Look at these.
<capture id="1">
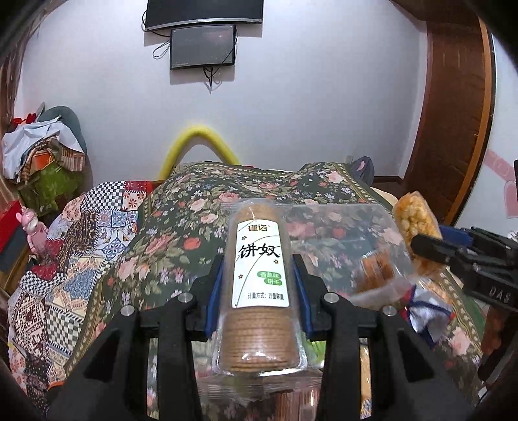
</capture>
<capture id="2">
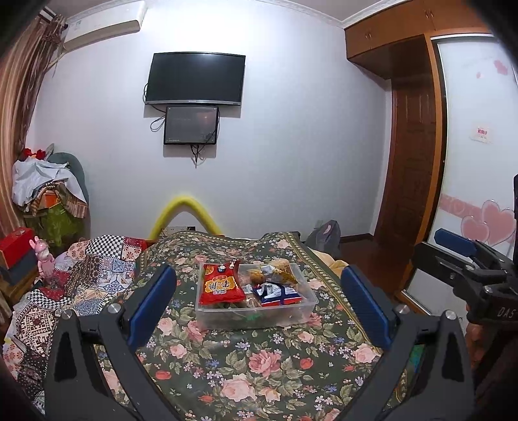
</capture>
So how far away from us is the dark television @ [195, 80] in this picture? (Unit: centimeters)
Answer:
Roughly 117.0 centimetres.
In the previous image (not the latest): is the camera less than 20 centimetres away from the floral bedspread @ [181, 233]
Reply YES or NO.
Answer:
NO.
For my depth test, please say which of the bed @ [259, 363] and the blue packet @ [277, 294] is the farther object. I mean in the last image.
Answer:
The blue packet.
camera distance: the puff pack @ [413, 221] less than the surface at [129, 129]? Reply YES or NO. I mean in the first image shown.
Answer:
YES.
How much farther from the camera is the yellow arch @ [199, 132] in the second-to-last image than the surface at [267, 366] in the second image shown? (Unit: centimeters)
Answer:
92.3 centimetres.
